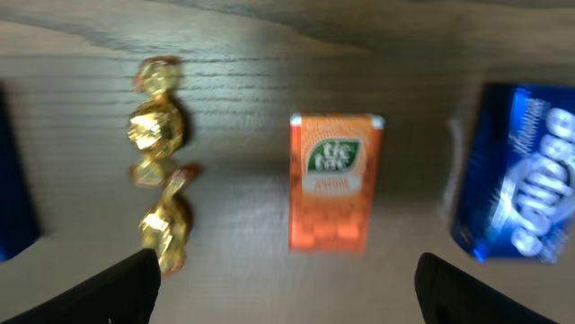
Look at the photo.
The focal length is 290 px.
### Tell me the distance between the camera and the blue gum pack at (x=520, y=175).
4.5 inches

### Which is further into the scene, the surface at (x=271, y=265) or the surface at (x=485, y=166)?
the surface at (x=271, y=265)

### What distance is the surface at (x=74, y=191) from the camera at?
5.5 inches

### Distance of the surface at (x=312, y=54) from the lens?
4.9 inches

